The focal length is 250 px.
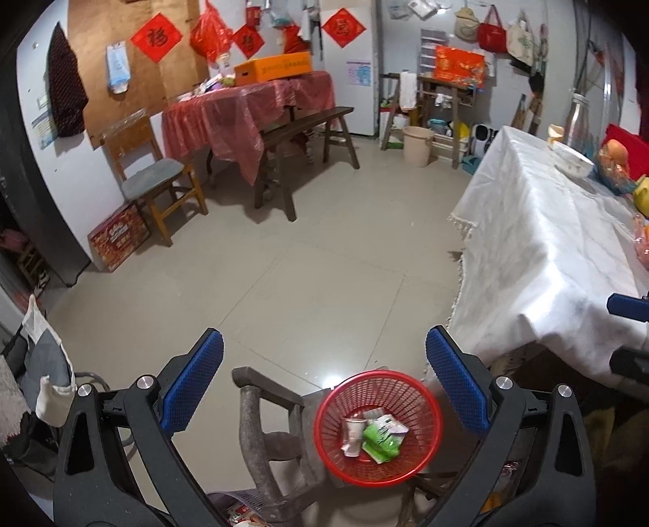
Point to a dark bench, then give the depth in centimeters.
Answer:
(308, 126), 135.2 centimeters

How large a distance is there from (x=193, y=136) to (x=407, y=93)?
66.87 inches

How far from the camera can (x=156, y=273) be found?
3.972 feet

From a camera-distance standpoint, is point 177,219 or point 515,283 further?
point 177,219

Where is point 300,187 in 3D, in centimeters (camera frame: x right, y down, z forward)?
(-17.5, -50.3, 168.8)

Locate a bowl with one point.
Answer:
[574,162]

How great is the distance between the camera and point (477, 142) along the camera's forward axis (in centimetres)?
181.0

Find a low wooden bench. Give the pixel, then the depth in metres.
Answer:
(260,430), 0.285 metres

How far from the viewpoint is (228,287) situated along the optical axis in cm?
110.8

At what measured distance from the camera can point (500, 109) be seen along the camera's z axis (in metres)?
1.678

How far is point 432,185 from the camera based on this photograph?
64.16 inches

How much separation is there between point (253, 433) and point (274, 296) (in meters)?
0.801

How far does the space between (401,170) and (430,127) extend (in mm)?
640

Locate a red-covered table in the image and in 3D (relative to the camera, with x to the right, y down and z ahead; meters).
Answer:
[243,110], at (-0.388, -0.710, 0.984)

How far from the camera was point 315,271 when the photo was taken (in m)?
1.138

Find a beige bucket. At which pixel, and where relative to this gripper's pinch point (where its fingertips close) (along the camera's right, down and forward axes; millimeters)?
(417, 144), offset (727, -954, 1612)

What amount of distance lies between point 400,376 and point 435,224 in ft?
3.733

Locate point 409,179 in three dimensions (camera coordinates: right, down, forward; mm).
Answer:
(609, -590, 1691)

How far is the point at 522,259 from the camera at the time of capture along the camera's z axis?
251 millimetres

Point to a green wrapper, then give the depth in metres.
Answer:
(381, 440), 0.383 metres

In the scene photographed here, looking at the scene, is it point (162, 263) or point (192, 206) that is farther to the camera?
point (192, 206)

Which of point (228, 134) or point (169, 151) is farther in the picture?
point (169, 151)

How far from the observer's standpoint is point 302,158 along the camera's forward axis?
2.039 m
